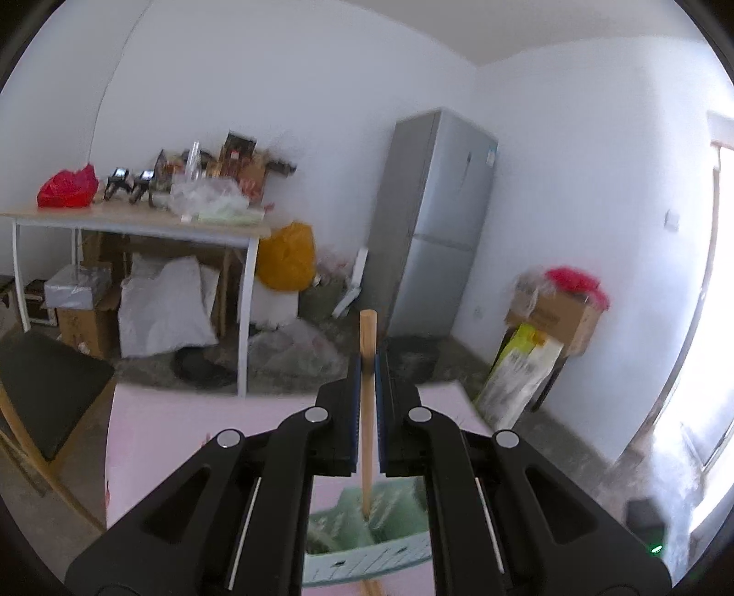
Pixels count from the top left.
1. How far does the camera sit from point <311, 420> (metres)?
Close to 0.08 m.
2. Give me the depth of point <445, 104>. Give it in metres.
2.09 m or so.
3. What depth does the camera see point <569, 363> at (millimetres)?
Maybe 1307 mm.
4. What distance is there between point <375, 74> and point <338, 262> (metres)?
Best guess: 1.61 m.
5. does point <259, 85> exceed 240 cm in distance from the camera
no
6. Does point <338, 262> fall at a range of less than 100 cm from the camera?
no
